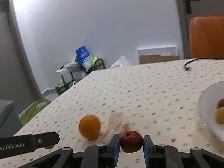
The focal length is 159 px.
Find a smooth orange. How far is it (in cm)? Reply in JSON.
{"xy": [89, 126], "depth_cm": 25.7}
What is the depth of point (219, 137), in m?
0.16
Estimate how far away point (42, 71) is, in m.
2.48
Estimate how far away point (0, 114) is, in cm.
113.0
